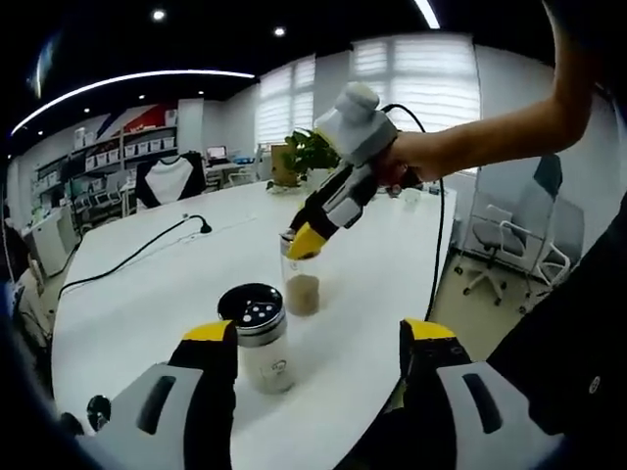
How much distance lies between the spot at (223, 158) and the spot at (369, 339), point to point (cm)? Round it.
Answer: 359cm.
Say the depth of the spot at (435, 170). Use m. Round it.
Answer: 0.19m.
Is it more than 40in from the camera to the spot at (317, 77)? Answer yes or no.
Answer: Yes.
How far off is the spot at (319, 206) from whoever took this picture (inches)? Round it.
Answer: 11in.
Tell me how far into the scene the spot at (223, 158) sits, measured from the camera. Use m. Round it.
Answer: 3.07m.
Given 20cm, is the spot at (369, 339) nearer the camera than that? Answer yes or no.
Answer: No.
